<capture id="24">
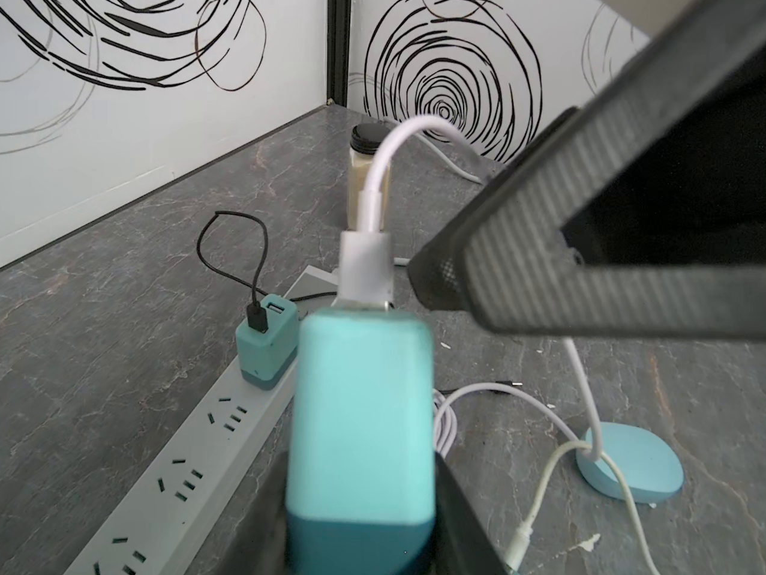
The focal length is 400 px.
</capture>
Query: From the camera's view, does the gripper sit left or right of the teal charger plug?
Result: right
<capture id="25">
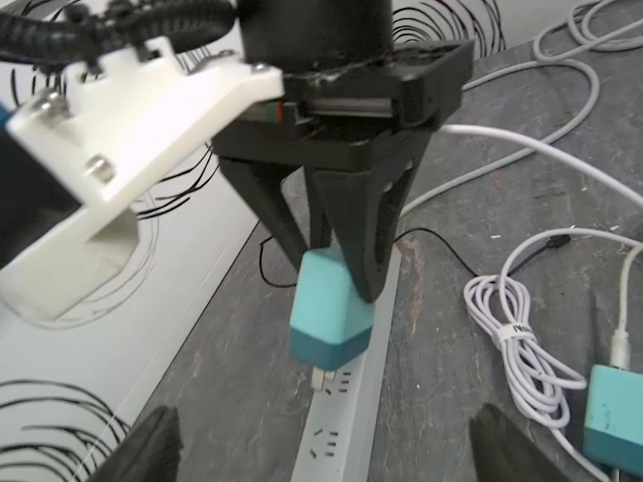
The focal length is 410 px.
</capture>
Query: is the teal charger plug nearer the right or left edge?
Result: right
